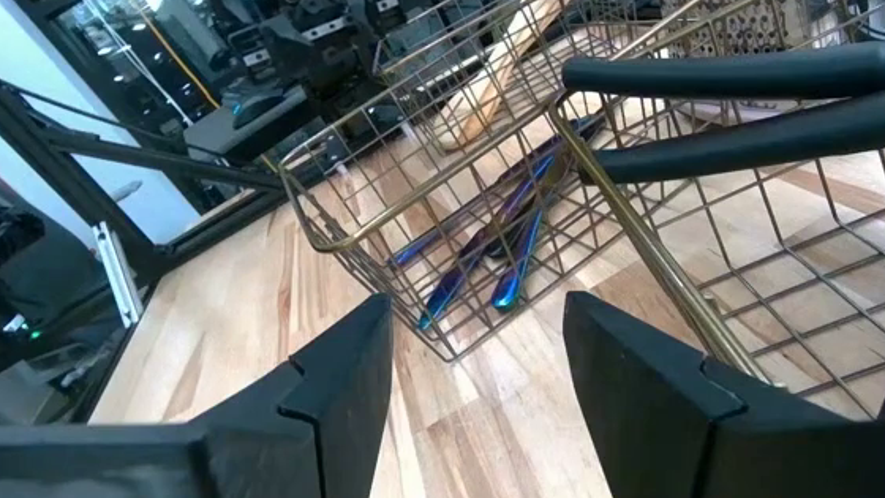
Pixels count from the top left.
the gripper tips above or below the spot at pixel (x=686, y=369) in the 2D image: above
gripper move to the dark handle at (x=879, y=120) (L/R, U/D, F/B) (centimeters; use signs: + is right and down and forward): (13.6, -2.9, 7.4)
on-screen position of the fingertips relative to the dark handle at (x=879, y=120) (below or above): below
